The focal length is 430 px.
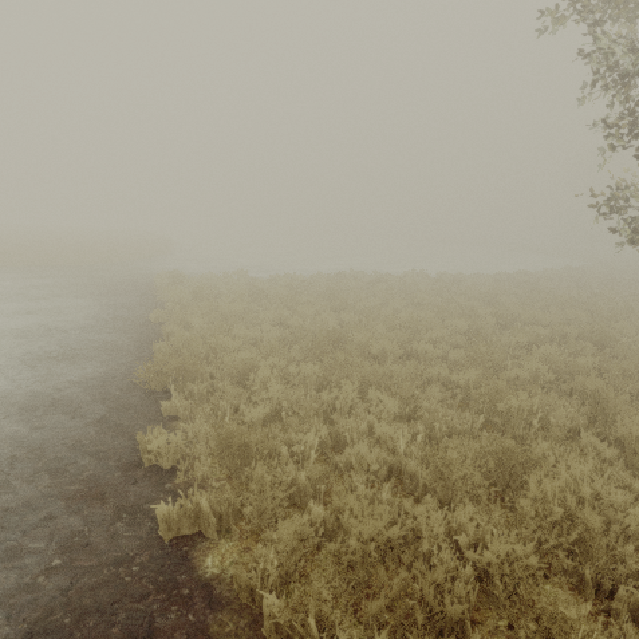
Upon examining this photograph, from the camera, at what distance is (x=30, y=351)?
850 centimetres

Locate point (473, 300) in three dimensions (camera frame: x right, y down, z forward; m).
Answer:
(5.05, -0.67, 14.58)

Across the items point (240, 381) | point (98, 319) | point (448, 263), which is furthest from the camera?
point (448, 263)

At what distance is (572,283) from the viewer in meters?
21.4

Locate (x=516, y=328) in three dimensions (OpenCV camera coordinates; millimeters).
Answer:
(4378, 175, 9988)

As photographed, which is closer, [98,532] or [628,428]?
[98,532]

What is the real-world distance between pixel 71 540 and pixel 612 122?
30.2 feet

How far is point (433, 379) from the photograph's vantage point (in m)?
7.67

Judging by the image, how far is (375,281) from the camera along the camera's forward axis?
1697 centimetres

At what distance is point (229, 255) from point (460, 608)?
31.5m

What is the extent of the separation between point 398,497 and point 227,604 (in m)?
2.13

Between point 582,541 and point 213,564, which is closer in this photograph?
point 213,564

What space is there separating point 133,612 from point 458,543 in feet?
8.81

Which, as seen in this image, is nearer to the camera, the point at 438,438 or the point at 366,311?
the point at 438,438

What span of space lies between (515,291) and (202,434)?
49.4 feet

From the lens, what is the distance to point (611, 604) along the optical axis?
3477mm

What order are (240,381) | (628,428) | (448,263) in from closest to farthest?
1. (628,428)
2. (240,381)
3. (448,263)

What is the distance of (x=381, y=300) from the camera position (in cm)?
1393

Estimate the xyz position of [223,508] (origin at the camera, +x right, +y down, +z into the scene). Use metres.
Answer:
(-0.91, 1.75, 4.05)

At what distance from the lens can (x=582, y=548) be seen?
3.93 metres

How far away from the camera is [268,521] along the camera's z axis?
407cm
